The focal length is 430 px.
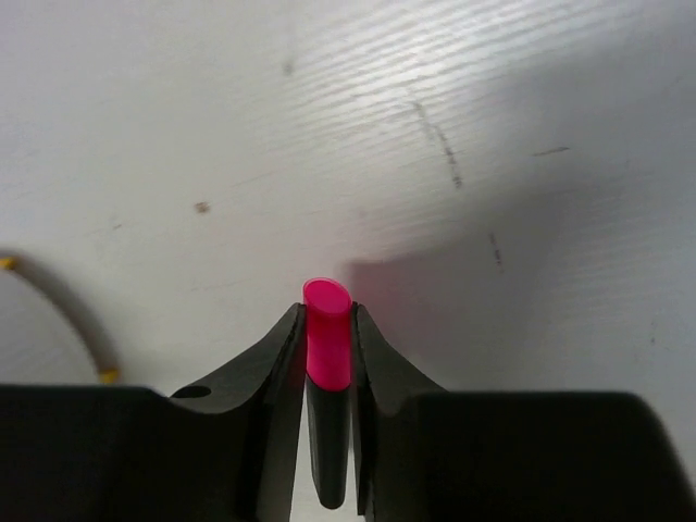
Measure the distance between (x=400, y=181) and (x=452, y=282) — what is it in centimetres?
4.4

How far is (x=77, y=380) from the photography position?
0.23 meters

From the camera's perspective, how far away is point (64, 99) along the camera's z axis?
7.73 inches

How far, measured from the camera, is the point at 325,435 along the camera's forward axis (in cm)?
16.7

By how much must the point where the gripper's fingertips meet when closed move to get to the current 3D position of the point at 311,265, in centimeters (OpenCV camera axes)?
(-1.0, -1.7, 3.7)

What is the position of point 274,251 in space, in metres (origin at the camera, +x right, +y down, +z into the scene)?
(-0.033, -0.007, 0.190)

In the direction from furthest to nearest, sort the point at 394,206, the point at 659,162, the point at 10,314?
the point at 10,314 → the point at 394,206 → the point at 659,162

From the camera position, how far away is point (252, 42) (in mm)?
158

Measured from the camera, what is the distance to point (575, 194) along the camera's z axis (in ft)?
0.46

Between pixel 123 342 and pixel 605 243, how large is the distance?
25.0 centimetres

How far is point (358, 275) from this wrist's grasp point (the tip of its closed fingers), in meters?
0.04

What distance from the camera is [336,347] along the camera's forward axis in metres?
0.14

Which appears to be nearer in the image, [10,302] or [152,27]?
[152,27]

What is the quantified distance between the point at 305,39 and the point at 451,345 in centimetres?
13.1

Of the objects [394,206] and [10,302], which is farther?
[10,302]

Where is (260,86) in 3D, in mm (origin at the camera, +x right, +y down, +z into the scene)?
(-34, -70, 163)

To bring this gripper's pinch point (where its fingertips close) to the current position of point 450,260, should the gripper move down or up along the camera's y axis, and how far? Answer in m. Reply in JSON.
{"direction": "up", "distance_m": 0.019}

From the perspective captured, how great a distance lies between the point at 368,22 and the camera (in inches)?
5.61

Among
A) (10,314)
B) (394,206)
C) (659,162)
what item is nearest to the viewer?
(659,162)

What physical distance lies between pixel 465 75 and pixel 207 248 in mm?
134

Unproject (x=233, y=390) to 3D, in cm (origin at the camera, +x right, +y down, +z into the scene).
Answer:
(-2.0, 2.2, 7.5)

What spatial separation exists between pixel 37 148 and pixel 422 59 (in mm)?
197

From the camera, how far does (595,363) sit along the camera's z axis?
16.1cm

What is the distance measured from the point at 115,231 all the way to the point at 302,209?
10.9cm

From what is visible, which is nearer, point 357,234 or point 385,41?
point 385,41

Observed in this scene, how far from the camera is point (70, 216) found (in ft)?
0.74

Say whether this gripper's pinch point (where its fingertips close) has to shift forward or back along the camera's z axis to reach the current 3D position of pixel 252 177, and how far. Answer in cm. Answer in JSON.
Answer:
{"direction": "forward", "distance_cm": 3.0}
